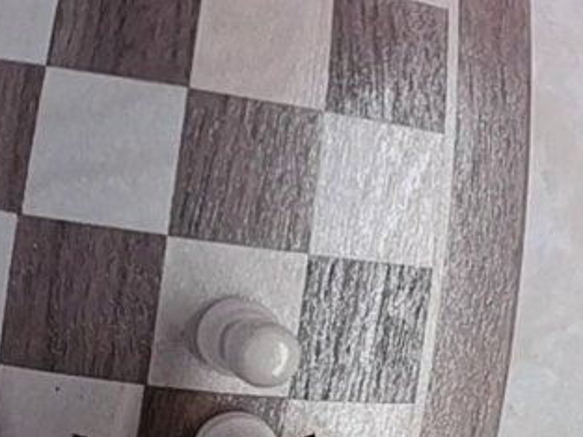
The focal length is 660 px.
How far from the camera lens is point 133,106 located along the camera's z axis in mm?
129

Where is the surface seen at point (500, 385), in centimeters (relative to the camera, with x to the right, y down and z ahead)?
(5.1, 4.1, 15.1)

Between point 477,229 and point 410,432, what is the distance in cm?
4.9

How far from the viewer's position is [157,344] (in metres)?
0.13

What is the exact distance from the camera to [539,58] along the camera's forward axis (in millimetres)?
189

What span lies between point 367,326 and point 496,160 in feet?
0.16

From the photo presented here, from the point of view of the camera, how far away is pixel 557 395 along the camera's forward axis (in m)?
0.18

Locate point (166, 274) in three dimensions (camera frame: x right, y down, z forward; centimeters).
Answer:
(-2.5, 1.1, 12.9)

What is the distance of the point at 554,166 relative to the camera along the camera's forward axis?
0.19m

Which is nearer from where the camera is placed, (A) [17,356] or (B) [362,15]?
(A) [17,356]

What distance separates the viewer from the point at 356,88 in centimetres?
14.3

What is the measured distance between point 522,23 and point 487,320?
0.244ft

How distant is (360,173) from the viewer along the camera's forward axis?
14.2 cm

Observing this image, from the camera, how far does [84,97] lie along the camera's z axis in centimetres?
12.6

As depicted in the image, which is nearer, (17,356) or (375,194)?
(17,356)

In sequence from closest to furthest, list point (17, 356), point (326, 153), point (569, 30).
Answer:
point (17, 356), point (326, 153), point (569, 30)

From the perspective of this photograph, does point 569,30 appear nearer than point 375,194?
No

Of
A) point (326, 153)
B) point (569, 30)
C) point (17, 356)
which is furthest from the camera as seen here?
point (569, 30)

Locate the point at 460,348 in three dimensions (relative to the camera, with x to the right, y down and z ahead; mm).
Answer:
(40, 30, 148)

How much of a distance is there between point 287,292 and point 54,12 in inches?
2.98

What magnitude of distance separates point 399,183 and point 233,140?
0.04 metres

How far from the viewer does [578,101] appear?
192 millimetres

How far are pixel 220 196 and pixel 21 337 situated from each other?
0.05 m
